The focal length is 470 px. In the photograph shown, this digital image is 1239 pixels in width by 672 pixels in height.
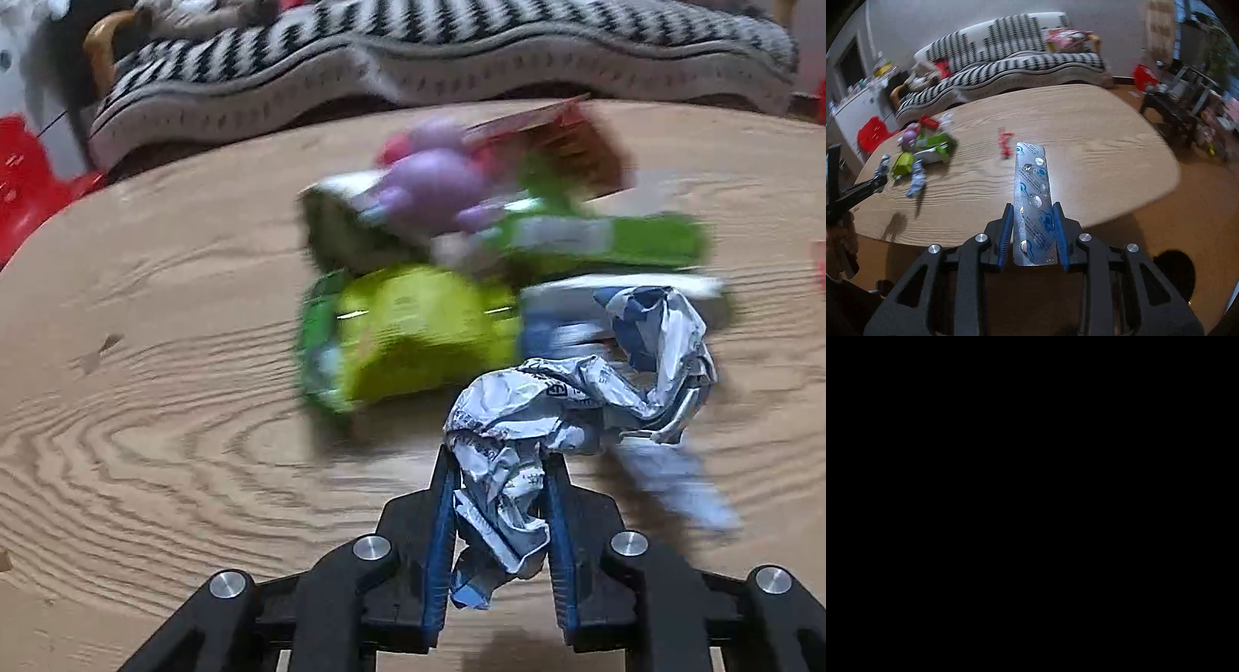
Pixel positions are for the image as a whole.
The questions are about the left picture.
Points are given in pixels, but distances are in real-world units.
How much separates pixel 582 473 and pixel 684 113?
455 mm

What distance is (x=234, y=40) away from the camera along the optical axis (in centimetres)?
79.9

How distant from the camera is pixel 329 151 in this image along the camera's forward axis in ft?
1.37

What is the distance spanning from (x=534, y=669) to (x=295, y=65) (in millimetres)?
931

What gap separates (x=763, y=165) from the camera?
0.34 meters

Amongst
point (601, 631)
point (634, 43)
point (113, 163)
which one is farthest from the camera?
point (113, 163)

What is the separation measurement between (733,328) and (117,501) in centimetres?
35.7

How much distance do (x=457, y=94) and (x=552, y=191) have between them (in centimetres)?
72.1

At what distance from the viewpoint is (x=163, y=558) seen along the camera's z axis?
185mm

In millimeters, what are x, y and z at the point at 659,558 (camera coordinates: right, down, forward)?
(40, 38, 66)

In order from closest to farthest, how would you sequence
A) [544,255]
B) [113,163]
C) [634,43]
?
[544,255] → [634,43] → [113,163]

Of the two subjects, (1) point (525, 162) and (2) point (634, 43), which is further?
(2) point (634, 43)

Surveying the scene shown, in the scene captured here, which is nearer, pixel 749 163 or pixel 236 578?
pixel 236 578

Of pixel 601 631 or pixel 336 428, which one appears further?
pixel 336 428

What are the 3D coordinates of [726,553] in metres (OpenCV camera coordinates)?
(0.127, 0.093, 0.150)

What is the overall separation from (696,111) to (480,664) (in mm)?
569

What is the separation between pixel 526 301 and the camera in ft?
0.69

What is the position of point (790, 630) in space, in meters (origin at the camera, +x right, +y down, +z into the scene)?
(0.052, 0.044, 0.042)

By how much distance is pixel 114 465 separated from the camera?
223 mm

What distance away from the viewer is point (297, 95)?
81.0cm

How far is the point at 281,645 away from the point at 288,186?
37.6 centimetres

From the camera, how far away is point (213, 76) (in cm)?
77.9

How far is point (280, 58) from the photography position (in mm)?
769
